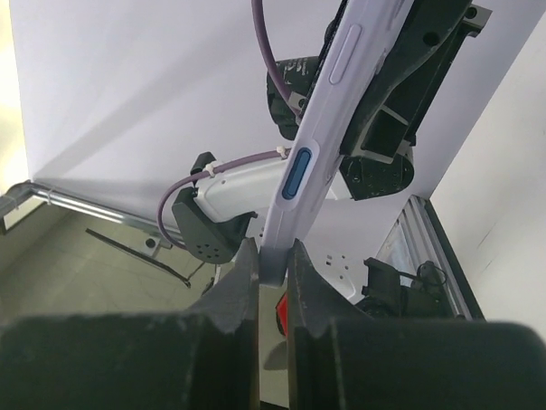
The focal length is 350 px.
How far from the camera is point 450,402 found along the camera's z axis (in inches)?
1.12

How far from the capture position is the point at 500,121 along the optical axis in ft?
1.797

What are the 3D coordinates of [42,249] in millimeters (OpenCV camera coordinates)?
(-2112, 405, 3236)

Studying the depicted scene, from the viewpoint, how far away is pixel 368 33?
123mm

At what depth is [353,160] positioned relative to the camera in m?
0.324

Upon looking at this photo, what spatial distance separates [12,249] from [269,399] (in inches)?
97.72

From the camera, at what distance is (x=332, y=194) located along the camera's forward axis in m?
0.363

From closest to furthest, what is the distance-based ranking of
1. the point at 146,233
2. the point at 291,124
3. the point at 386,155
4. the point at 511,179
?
the point at 386,155
the point at 291,124
the point at 511,179
the point at 146,233

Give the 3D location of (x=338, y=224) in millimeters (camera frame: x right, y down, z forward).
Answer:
(163, 49, 873)

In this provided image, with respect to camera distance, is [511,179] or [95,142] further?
[95,142]

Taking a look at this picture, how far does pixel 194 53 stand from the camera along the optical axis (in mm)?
695

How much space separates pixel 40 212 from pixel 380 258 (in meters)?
3.549

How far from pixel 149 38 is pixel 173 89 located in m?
0.103

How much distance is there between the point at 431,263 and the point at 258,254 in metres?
0.566

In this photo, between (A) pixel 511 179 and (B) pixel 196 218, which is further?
(A) pixel 511 179

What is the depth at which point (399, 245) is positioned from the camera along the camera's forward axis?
0.782 metres

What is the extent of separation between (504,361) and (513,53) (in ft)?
2.480

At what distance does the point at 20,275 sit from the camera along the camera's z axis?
2.979 meters

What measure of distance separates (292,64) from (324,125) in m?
0.182

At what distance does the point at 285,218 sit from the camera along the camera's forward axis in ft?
0.429

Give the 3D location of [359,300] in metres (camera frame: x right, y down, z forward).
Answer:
(0.128, 0.140, 0.519)

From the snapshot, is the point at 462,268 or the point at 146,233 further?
the point at 146,233

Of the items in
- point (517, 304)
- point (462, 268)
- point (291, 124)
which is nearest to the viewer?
point (291, 124)
